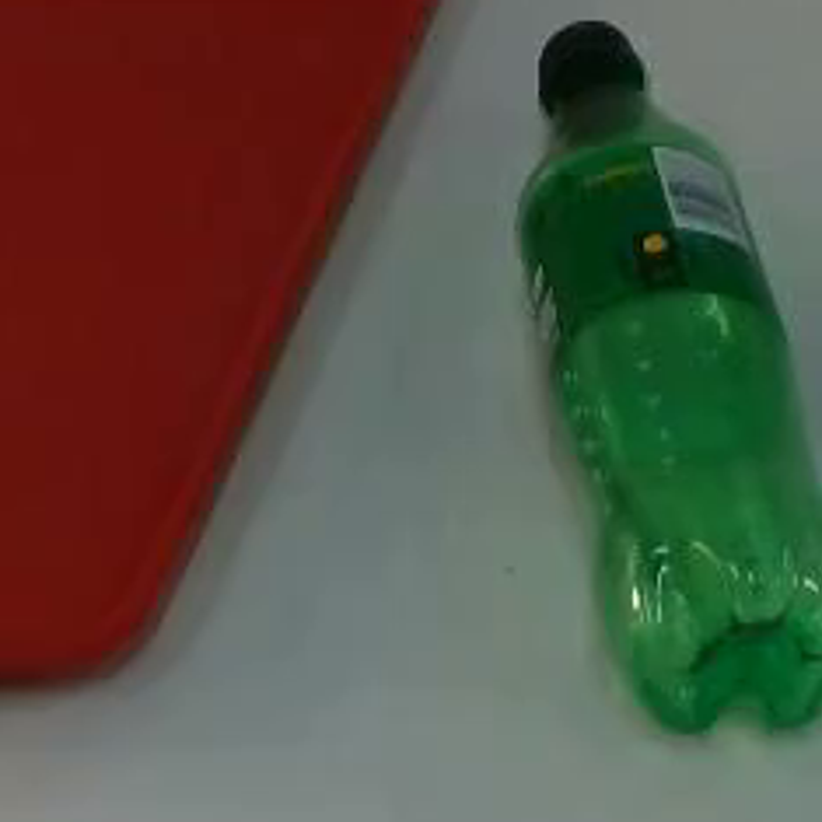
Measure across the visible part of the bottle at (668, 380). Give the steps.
True span: about 5.5 cm
Opposite edges: (565, 415), (784, 342)
Span in pixels = sqrt((784 - 565)^2 + (415 - 342)^2) = 231 px
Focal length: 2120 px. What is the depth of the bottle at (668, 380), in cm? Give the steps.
Depth = focal length * true span / span in pixels = 2120 * 5.5 / 231 = 50.5 cm
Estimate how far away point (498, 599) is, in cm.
52.5
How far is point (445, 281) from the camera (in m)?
0.603
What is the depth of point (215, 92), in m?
0.658
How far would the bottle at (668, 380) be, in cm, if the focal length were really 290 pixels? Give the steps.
Depth = focal length * true span / span in pixels = 290 * 5.5 / 231 = 6.9 cm
